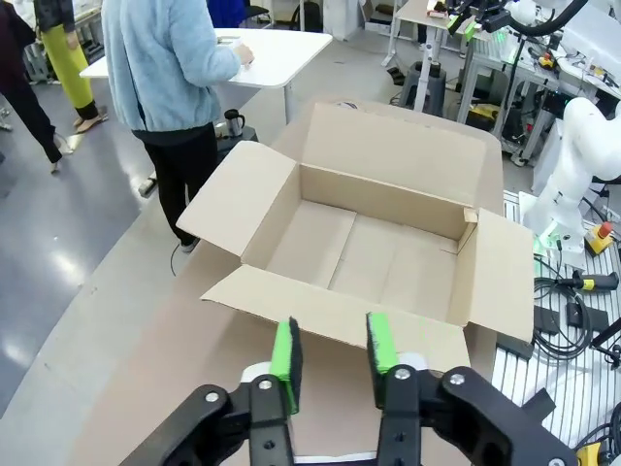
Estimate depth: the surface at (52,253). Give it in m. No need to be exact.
about 1.75 m
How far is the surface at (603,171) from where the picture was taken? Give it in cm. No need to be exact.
about 56 cm
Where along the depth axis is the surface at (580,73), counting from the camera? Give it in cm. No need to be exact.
about 157 cm
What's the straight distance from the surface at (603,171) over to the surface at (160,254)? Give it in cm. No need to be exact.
about 186 cm
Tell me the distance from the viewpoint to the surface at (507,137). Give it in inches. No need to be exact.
about 90 in
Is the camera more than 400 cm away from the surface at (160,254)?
no
